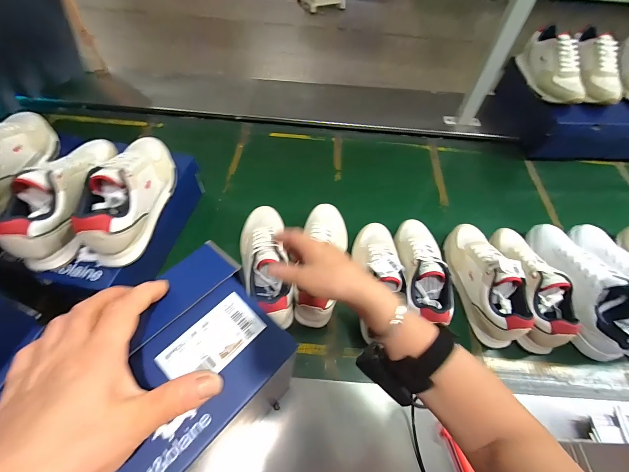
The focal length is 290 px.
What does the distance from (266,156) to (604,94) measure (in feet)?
2.927

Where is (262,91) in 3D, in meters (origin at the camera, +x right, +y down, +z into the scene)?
(-0.205, -0.570, 1.157)

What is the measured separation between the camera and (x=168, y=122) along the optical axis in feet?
3.032

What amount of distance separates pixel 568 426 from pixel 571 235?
0.466 meters

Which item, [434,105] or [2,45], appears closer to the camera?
[2,45]

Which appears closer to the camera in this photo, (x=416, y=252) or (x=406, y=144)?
(x=416, y=252)

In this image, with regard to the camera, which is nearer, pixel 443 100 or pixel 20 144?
pixel 20 144

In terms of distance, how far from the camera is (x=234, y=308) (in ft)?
0.777

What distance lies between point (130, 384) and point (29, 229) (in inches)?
17.19

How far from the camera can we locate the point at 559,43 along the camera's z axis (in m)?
0.782

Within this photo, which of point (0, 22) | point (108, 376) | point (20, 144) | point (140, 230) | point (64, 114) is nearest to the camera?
point (108, 376)

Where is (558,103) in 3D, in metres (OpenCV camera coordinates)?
(0.650, -0.354, 0.784)

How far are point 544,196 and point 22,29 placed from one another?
1490mm

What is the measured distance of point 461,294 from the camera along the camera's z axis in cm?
63.6

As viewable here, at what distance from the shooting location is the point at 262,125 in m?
0.939

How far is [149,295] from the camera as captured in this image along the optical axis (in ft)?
0.701

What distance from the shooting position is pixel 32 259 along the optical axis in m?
0.492

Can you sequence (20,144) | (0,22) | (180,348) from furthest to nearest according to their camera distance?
(0,22), (20,144), (180,348)

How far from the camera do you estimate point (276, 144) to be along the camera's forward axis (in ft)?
2.889

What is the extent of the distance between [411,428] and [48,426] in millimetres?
503

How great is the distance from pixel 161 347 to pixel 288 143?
0.755 m

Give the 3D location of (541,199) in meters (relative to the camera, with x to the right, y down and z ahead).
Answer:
(0.661, -0.106, 0.857)

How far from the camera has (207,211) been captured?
0.773 m
